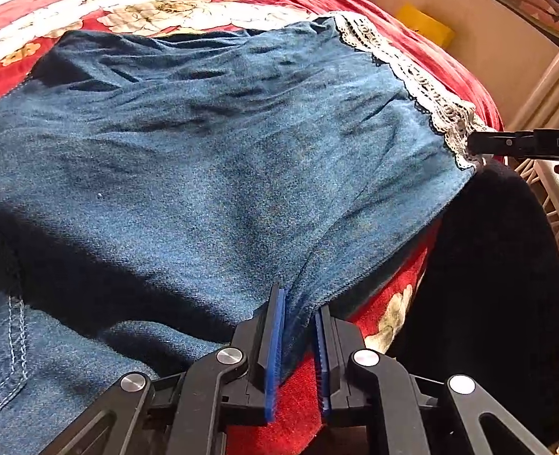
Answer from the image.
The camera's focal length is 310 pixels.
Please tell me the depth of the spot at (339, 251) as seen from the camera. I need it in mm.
Roughly 130 mm
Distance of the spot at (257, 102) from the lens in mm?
Roughly 159 mm
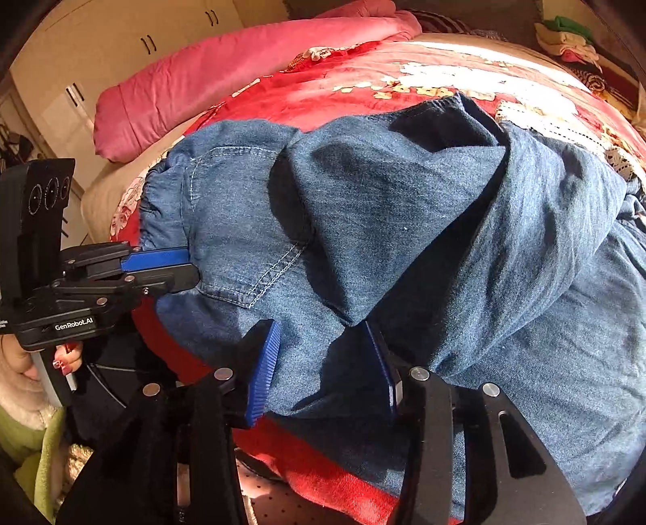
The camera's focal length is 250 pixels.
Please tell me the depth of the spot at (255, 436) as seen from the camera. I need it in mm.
Roughly 119 mm
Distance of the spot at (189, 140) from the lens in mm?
Roughly 157 mm
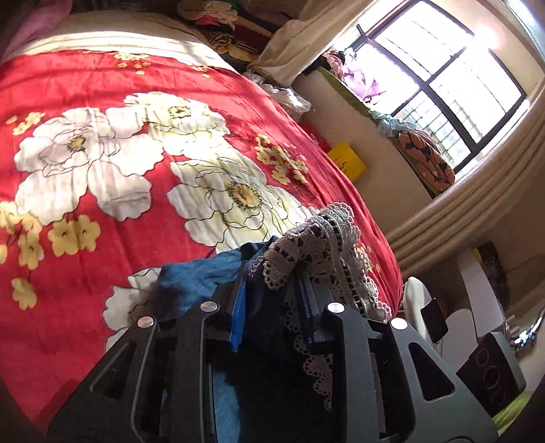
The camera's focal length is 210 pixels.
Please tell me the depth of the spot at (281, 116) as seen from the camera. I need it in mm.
Roughly 481 mm
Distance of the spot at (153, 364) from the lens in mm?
Roughly 49 mm
